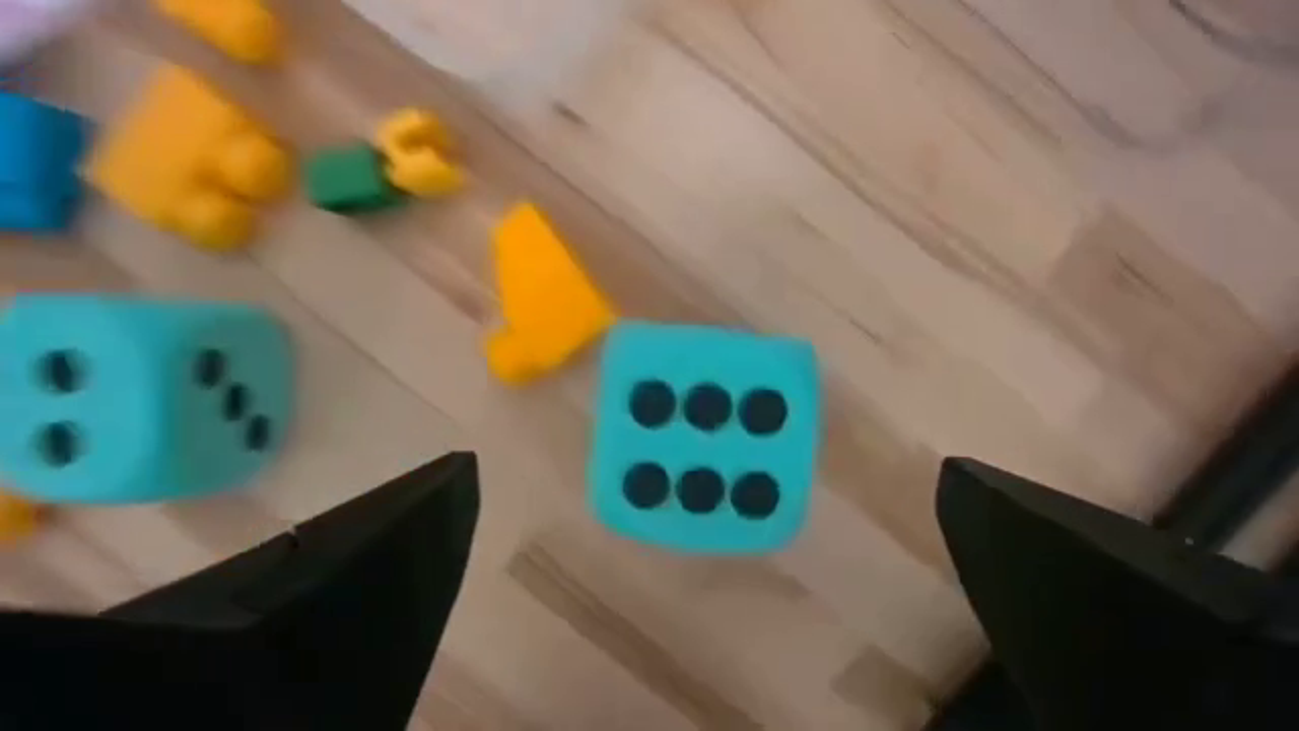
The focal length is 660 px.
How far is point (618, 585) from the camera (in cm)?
31.8
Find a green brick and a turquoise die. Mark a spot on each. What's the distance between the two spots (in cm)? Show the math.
Green brick: at (350, 189), depth ≈ 28.1 cm
Turquoise die: at (147, 384), depth ≈ 24.4 cm
Difference across the image ≈ 10.1 cm
Depth difference = 28.1 - 24.4 = 3.7 cm
Distance = sqrt(difference across the image^2 + depth difference^2) = sqrt(10.1^2 + 3.7^2) = 10.8 cm
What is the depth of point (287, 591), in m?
0.062
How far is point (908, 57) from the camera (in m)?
0.293
